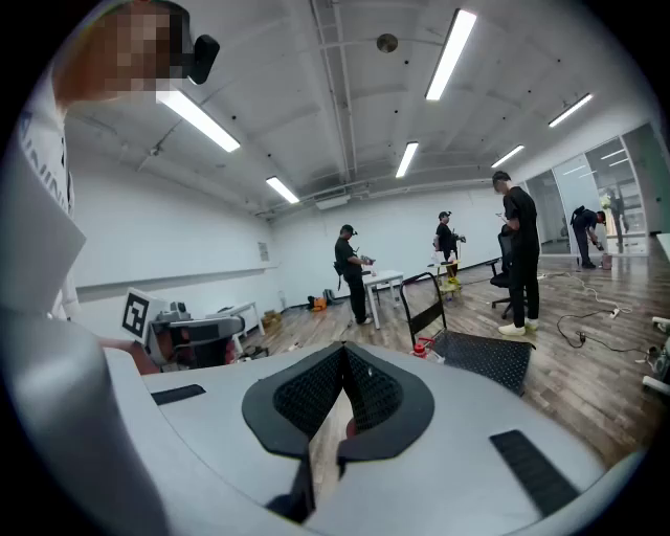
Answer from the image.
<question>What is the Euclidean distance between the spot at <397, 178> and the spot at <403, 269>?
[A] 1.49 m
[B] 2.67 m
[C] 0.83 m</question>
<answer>[B]</answer>
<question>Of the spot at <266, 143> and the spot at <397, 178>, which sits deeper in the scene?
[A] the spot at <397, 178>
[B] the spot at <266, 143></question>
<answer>[A]</answer>
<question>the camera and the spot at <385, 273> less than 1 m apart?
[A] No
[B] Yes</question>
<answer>[A]</answer>
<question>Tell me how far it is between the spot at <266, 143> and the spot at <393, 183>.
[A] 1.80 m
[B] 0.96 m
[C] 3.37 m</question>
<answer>[C]</answer>
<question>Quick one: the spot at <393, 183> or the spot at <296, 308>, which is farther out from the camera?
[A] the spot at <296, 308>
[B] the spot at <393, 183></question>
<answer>[A]</answer>
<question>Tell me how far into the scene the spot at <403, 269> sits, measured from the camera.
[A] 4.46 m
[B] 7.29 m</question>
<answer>[A]</answer>
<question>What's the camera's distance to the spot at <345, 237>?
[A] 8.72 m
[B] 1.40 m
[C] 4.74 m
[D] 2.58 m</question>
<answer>[D]</answer>
